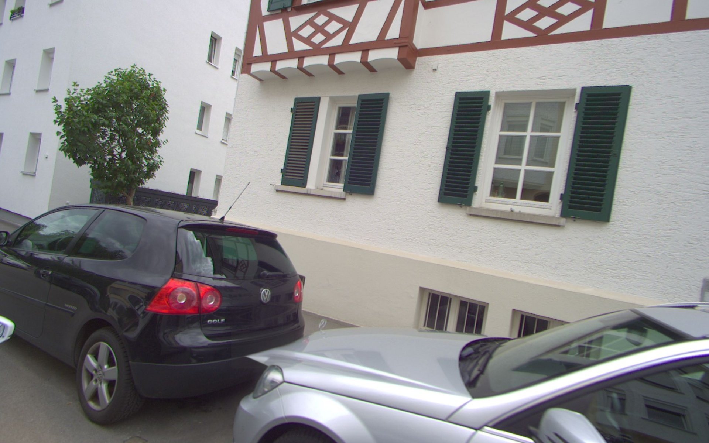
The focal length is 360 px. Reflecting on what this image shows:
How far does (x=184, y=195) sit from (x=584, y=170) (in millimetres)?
12465

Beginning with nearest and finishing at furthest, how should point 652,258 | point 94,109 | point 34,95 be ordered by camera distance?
point 652,258 → point 94,109 → point 34,95

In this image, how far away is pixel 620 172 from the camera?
4.19 m

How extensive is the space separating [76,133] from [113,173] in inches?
53.7

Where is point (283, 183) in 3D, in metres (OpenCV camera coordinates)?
(-1.35, -0.85, 6.77)

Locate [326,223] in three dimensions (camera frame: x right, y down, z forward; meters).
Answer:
(-0.51, -0.13, 6.30)

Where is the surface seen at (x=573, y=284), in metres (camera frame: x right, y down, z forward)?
(2.64, 0.61, 4.41)

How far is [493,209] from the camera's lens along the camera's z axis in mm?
4929

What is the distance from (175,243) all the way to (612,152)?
15.5 feet

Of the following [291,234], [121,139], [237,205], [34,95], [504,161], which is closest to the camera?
[504,161]

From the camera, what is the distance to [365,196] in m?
5.94

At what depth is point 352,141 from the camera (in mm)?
6058

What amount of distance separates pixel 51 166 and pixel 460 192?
41.2 ft

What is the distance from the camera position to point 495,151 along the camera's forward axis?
16.9ft

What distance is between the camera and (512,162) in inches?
205

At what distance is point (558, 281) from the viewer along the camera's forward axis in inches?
177

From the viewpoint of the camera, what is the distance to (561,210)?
14.9 ft

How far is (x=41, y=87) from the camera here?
12.4 meters

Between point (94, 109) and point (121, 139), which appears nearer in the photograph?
point (94, 109)

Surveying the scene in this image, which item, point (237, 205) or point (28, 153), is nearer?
point (237, 205)

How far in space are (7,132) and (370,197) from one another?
15216 mm

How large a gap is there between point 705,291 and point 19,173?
17.7m

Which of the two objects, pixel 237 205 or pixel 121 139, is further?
pixel 121 139
